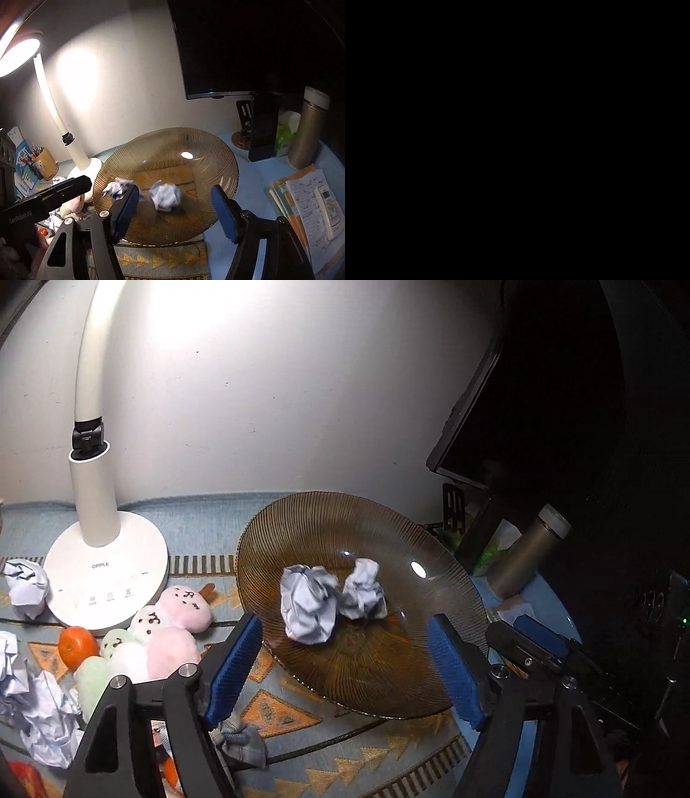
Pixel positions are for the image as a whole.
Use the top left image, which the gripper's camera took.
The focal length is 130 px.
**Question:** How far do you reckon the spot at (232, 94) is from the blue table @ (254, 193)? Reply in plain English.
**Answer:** approx 203 millimeters

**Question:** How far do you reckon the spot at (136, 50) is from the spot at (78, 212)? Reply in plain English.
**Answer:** approx 388 millimeters

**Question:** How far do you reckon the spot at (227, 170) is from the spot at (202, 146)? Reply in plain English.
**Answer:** approx 98 millimeters

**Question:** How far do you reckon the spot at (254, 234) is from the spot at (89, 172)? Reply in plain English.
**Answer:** approx 421 millimeters

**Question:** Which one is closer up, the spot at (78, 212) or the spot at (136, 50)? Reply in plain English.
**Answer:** That's the spot at (78, 212).

